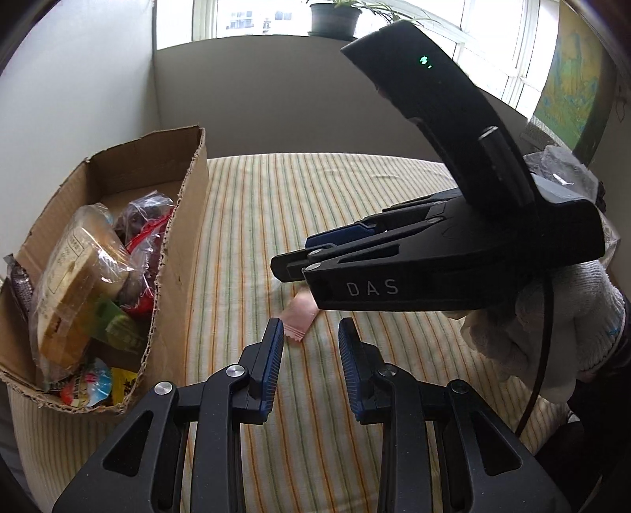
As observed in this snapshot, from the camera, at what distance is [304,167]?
0.276m

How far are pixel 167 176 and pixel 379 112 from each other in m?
0.672

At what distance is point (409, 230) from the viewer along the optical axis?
8.6 centimetres

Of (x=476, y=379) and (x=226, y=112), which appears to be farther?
(x=226, y=112)

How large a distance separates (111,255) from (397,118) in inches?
32.84

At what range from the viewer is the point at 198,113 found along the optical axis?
21.00 inches

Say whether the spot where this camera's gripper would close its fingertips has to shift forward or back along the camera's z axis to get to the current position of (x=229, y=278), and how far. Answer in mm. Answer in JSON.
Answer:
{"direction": "forward", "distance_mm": 38}

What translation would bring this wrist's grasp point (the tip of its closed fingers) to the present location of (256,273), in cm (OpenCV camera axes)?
(-4.0, -2.7, 4.4)

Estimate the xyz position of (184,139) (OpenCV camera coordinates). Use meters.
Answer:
(-0.134, -0.130, 0.209)

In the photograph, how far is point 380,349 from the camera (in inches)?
5.68

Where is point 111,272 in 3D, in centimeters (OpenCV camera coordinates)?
(-10.0, 0.5, 9.1)

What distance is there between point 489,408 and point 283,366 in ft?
0.359

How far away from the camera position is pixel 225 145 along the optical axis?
2.071ft

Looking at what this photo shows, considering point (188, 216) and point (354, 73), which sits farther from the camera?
point (354, 73)

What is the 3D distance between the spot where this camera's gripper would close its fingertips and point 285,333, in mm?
22

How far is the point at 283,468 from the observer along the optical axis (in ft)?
0.307

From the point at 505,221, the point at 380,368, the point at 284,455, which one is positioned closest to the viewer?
the point at 505,221

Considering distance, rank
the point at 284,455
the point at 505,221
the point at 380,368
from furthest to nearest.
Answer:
the point at 284,455, the point at 380,368, the point at 505,221

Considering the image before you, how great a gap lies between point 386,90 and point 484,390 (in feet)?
0.625

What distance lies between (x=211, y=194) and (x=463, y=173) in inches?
9.03

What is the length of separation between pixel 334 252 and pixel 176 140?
0.727 feet

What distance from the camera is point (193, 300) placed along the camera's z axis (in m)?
0.153

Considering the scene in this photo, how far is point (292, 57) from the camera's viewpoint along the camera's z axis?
0.471 m

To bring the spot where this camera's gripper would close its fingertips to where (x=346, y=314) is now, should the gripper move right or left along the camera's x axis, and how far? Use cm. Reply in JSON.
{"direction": "right", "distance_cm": 2.4}

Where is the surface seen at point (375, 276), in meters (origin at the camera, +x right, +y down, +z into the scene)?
(0.021, 0.004, 0.079)

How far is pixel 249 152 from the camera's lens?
673 millimetres

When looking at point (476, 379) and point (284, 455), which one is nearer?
point (284, 455)
